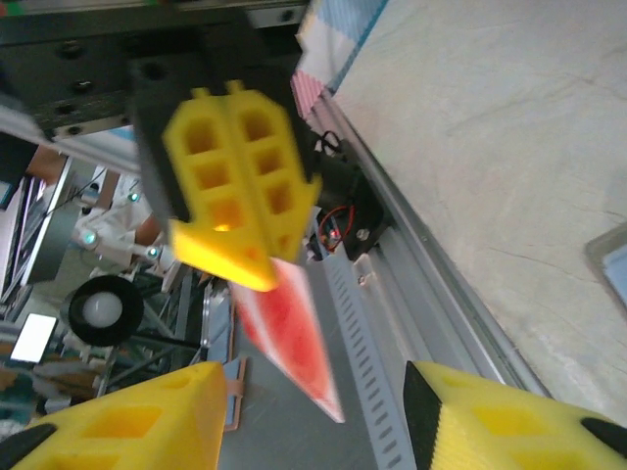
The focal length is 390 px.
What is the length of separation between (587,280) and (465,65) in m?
0.25

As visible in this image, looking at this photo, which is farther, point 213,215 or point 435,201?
point 435,201

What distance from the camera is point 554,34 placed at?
0.29 meters

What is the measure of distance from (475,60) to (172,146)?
351mm

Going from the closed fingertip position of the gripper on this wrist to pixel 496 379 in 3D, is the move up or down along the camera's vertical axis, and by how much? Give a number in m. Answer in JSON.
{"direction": "down", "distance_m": 0.056}

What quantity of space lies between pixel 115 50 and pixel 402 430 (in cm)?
30.4

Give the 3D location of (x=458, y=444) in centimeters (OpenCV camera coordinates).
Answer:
(2.4, 3.3, 6.1)

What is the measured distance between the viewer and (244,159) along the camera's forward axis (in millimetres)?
117

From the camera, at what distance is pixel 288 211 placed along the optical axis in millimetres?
126

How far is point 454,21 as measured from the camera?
1.359 feet

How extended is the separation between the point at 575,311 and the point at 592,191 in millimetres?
73

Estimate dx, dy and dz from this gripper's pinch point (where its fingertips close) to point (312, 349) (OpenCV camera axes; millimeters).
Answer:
(-1, 0, 27)

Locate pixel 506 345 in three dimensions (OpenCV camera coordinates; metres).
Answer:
(0.126, 0.070, 0.244)

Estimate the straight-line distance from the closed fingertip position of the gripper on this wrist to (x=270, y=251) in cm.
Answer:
4.5

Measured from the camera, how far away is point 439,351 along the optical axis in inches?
11.36

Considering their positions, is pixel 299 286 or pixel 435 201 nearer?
pixel 299 286

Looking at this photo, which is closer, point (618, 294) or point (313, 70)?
point (618, 294)

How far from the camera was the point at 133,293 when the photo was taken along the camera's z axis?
717 millimetres

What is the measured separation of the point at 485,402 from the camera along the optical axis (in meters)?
0.07

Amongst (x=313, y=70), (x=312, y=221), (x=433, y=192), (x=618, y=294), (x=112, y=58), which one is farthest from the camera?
(x=313, y=70)

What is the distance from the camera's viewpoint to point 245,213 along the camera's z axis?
0.12 metres

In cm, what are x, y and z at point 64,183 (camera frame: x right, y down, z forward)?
(-55.0, -11.9, 85.7)

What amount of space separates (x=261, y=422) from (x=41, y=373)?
3266mm

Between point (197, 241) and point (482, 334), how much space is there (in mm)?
222

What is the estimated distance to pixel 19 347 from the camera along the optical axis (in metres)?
2.69

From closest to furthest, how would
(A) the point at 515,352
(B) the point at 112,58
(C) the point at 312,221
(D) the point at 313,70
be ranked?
1. (B) the point at 112,58
2. (A) the point at 515,352
3. (C) the point at 312,221
4. (D) the point at 313,70

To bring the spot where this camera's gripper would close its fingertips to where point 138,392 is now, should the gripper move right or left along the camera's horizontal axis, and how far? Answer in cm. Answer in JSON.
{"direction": "left", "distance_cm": 3.5}
